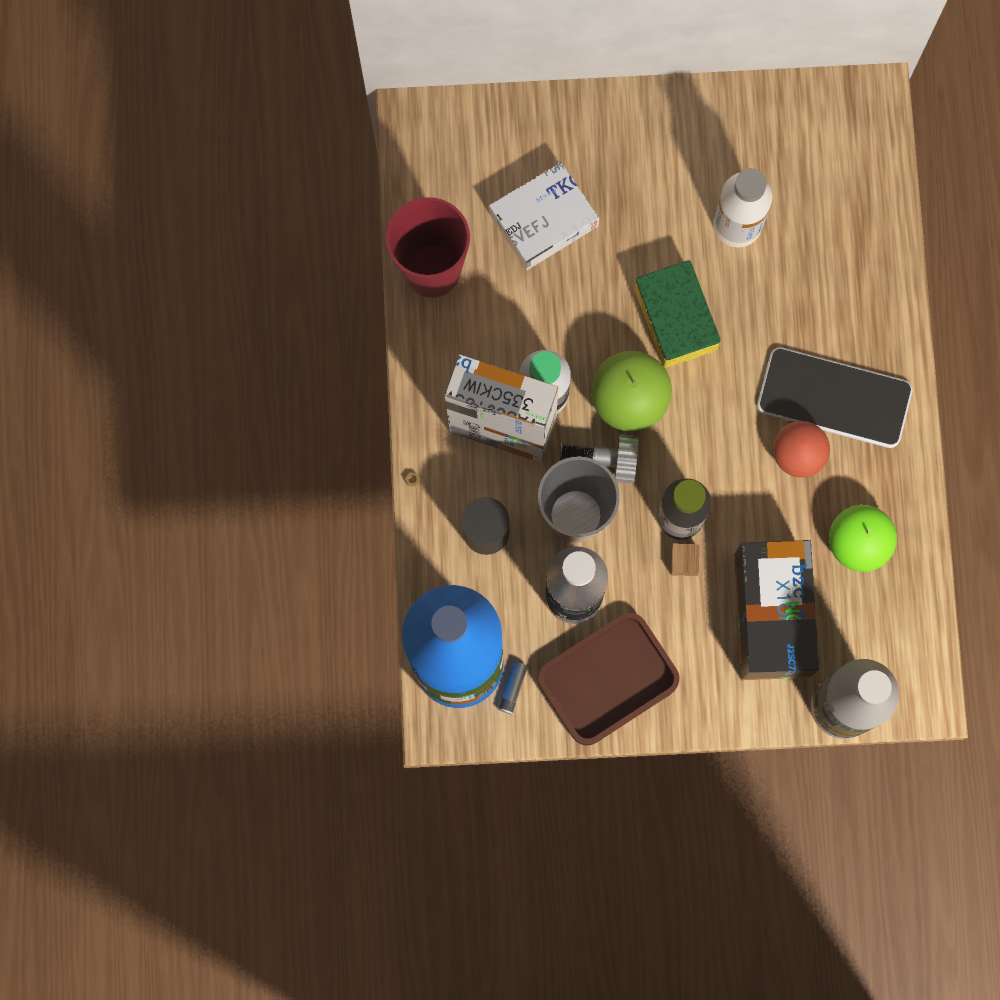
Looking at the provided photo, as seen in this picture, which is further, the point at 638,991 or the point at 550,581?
the point at 638,991

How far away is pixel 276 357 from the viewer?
9.291 ft

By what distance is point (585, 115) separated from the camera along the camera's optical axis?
2250 millimetres

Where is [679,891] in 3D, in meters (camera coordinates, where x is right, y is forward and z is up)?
(0.222, 2.703, -0.485)

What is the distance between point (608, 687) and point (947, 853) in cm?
77.0

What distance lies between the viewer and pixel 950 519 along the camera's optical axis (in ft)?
9.142

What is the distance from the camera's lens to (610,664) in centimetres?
214.2

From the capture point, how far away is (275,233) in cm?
286.3

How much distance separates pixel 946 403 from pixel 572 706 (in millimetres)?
907

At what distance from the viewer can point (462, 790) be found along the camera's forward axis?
107.40 inches

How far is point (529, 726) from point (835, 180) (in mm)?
641

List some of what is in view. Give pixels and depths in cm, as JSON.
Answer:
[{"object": "battery", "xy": [513, 687], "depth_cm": 212.8}, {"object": "box", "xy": [501, 408], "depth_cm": 202.2}]

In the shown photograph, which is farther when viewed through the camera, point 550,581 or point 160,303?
point 160,303

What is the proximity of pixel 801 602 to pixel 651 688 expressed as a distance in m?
0.173

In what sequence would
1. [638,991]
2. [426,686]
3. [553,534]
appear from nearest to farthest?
1. [426,686]
2. [553,534]
3. [638,991]

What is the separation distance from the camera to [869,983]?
268.1cm

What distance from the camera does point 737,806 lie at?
8.930 ft

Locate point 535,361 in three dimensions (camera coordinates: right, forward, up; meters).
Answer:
(0.034, 2.089, 0.133)
